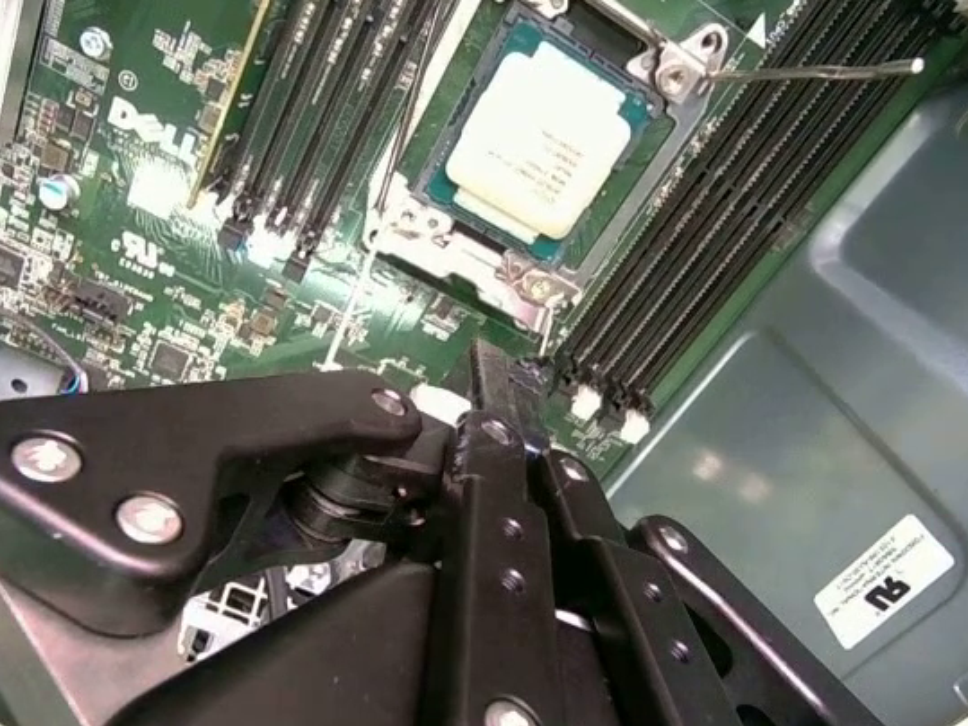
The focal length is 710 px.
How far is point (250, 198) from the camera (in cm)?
21.1
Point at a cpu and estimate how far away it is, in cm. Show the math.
Location: (546, 142)
Opposite edges: (484, 218), (587, 66)
Apparent span = √((587 − 484)² + (218 − 66)²) = 184 px
Physical span ≈ 4.9 cm
Distance = focal length × physical span / apparent span = 710 × 4.9 / 184 = 18.9 cm
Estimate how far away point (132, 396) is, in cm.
8.3
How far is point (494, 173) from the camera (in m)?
0.21
